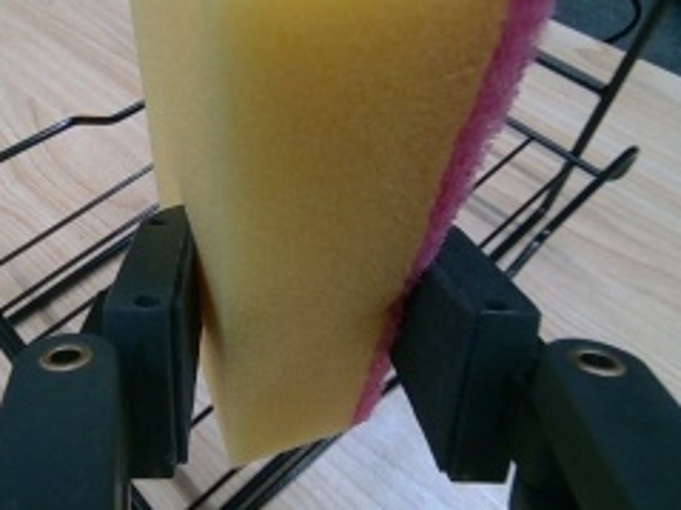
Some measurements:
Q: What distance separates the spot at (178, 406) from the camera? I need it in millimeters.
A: 73 millimeters
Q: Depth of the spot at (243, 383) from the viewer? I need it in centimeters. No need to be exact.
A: 9 centimeters
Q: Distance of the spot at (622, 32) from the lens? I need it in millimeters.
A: 1416 millimeters
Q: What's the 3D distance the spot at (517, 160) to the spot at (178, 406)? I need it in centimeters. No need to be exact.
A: 24 centimeters
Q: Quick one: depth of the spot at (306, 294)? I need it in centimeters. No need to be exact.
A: 8 centimeters
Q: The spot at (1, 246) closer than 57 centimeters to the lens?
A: yes
